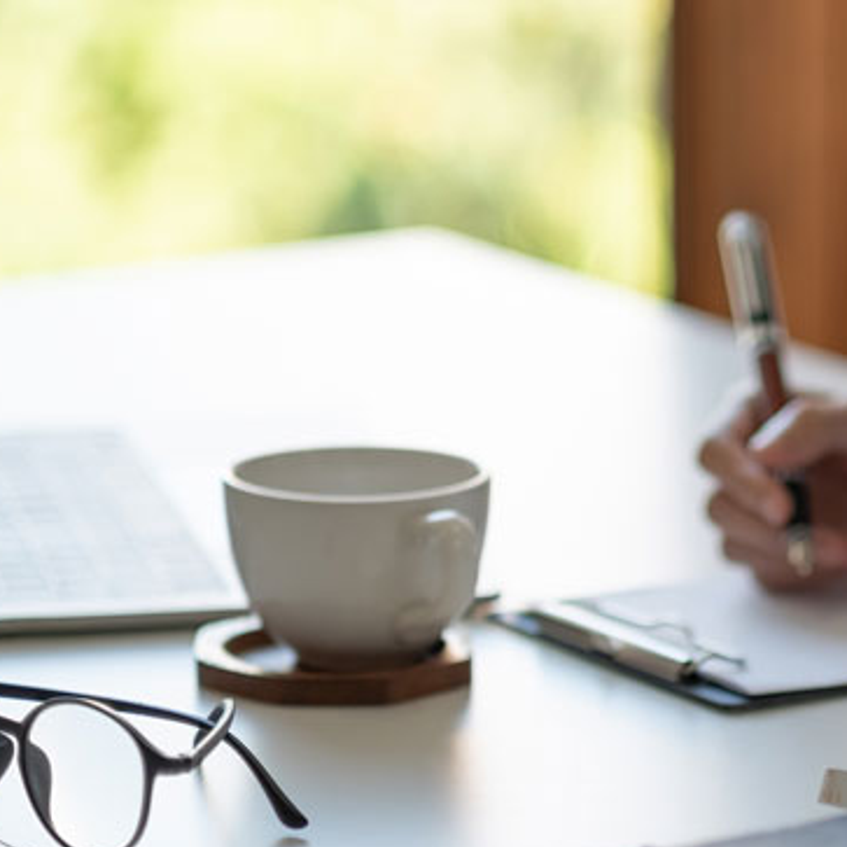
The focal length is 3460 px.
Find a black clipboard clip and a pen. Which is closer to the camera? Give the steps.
Black clipboard clip: at (628, 640), depth: about 121.6 cm
Pen: at (766, 353), depth: about 141.8 cm
Depths: 121.6 < 141.8
Closer to the camera: black clipboard clip
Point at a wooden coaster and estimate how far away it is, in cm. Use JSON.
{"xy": [297, 684], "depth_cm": 116.2}
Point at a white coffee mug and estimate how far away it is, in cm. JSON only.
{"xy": [358, 549], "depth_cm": 114.7}
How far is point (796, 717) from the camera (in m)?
1.169
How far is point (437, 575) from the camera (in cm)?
116.0
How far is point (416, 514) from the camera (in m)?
1.153
